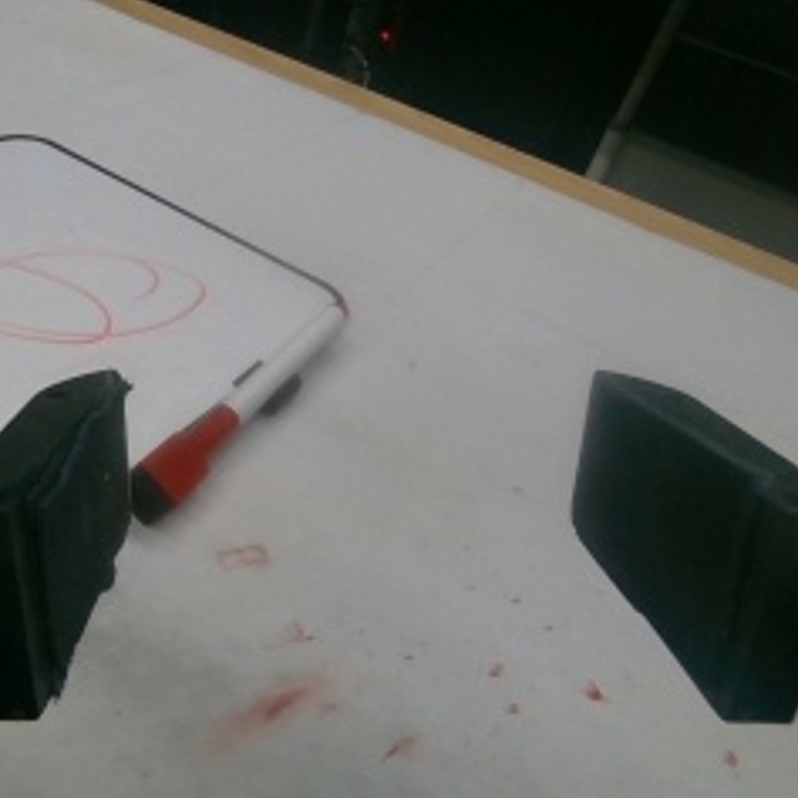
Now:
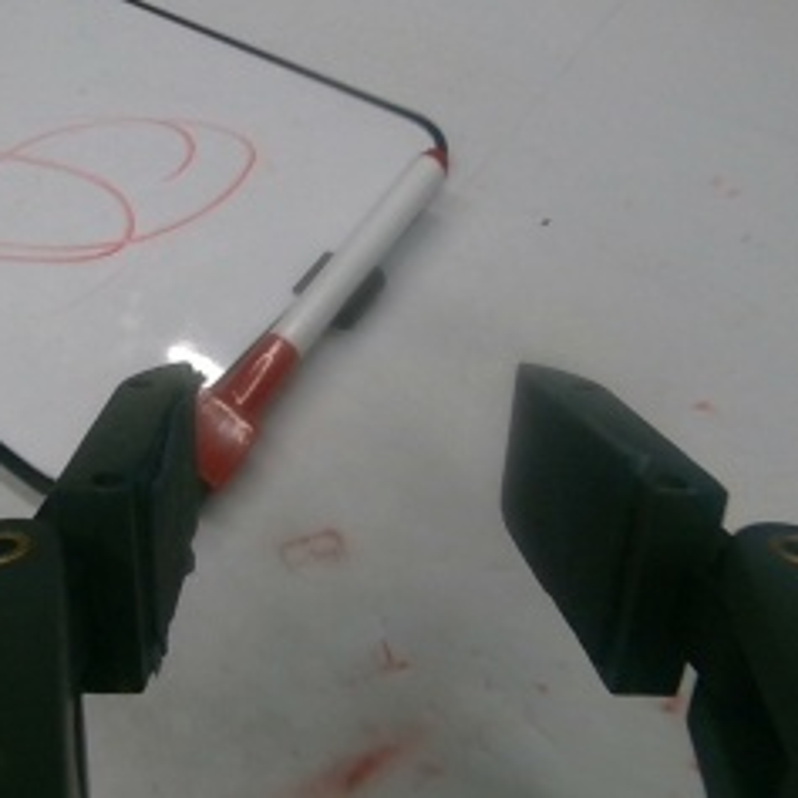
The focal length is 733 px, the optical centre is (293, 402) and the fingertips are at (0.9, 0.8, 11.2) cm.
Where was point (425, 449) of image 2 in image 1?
[329, 499]
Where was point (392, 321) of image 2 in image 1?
[304, 414]
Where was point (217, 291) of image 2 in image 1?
[175, 378]
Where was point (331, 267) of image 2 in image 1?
[263, 370]
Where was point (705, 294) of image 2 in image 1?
[520, 423]
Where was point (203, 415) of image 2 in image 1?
[169, 446]
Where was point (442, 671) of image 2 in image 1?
[338, 643]
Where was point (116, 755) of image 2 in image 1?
[87, 688]
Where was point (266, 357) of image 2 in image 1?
[219, 416]
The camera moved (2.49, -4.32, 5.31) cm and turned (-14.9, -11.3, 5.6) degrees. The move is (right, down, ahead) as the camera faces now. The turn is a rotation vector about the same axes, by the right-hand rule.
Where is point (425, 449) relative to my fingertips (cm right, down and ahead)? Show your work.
Match in image 1: (329, 499)
Lens distortion: small
Without the rotation = (329, 499) rotated by (14.9, 11.3, -5.6) degrees = (478, 296)
Parallax in y = 296 - 449 = -153 px
Pixels from centre = 296 - 402 = -106 px
Depth = (focal length * move down - pixels from centre * move ahead) / parallax = (733 * (-4.32) - (-106) * 5.31) / (-153) = (-3166.56 - (-562.86)) / (-153) = -2603.7 / (-153) = 17.0 cm
Right of the camera = (x - centre x) * depth / focal length = (425 - 293) * 17.0 / 733 = 3.1 cm
Down from the camera = (y - centre y) * depth / focal length = (449 - 402) * 17.0 / 733 = 1.1 cm
Offset = (right, down, depth) - fingertips = (3.1, 1.1, 17.0) - (0.9, 0.8, 11.2) = (2.2, 0.3, 5.8) cm
Between the fingers? no
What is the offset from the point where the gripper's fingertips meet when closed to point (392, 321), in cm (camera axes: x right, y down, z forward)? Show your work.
Match in image 1: (304, 414)
Lens distortion: small
Without the rotation = (304, 414) rotated by (14.9, 11.3, -5.6) degrees = (446, 209)
Parallax in y = 209 - 321 = -112 px
Pixels from centre = 209 - 402 = -193 px
Depth = (focal length * move down - pixels from centre * move ahead) / parallax = (733 * (-4.32) - (-193) * 5.31) / (-112) = (-3166.56 - (-1024.83)) / (-112) = -2141.73 / (-112) = 19.1 cm
Right of the camera = (x - centre x) * depth / focal length = (392 - 293) * 19.1 / 733 = 2.6 cm
Down from the camera = (y - centre y) * depth / focal length = (321 - 402) * 19.1 / 733 = -2.1 cm
Offset = (right, down, depth) - fingertips = (2.6, -2.1, 19.1) - (0.9, 0.8, 11.2) = (1.7, -2.9, 7.9) cm
Between the fingers? no
